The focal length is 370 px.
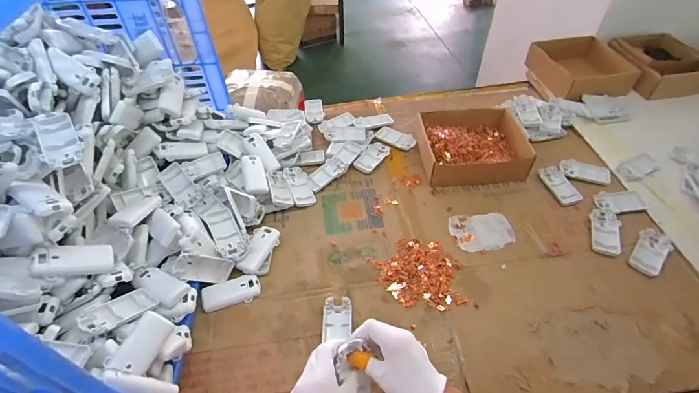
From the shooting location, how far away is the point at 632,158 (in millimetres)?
787

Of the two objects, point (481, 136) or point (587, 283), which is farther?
point (481, 136)

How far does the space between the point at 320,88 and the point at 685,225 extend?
1801 millimetres

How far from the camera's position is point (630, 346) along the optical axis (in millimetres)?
556

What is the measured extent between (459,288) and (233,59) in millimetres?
1876

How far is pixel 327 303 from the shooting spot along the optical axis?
1.966 feet

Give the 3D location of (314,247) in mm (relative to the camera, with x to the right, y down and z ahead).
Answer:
(-63, 93, 678)

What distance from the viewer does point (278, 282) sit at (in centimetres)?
63.5

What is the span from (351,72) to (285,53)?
1.372 ft

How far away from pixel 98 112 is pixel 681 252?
3.376 ft

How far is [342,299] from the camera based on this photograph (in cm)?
60.3

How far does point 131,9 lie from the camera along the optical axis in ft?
2.25

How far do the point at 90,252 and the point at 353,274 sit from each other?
39.7 centimetres

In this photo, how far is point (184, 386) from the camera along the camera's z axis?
0.53 meters

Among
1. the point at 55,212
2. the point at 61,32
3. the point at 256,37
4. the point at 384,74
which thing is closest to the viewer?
the point at 55,212

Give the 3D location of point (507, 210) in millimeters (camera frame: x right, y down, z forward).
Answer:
(305, 27, 716)

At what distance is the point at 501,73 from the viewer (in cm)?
148.1

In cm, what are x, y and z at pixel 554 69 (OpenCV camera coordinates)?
(50.1, -31.1, 90.7)

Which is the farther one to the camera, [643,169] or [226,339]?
[643,169]

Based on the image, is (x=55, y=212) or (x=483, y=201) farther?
(x=483, y=201)

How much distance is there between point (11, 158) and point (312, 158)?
0.51 metres

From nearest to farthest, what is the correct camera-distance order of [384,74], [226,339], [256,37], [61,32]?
1. [226,339]
2. [61,32]
3. [256,37]
4. [384,74]

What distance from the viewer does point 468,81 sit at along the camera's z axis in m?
2.08
